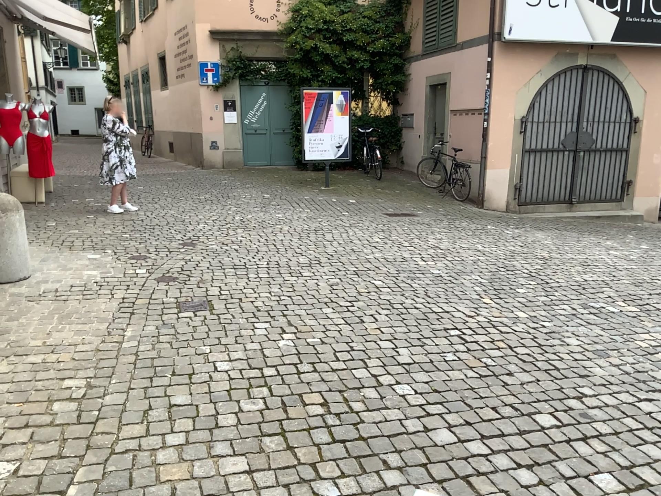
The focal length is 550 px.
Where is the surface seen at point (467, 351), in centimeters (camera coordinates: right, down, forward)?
(91, 66, 351)

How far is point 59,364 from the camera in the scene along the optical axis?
2994 millimetres

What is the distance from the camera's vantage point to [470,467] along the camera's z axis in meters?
2.30

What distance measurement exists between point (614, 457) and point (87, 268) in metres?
4.25

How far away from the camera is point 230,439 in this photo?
2.39 m

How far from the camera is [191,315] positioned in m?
3.84

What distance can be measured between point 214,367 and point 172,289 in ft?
4.93

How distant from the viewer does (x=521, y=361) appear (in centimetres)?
340

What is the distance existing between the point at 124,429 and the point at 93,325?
1.34 metres

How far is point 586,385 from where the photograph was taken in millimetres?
3127

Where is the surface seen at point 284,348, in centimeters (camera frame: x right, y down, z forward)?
(-25, 62, 335)

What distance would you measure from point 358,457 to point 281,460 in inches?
13.0

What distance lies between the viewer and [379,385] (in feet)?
9.71

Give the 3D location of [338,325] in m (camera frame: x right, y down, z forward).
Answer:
(0.09, 0.54, 3.80)

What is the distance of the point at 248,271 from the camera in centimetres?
498

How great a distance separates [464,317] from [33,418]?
2925 mm

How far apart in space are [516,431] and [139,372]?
196 cm

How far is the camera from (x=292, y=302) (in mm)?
4238
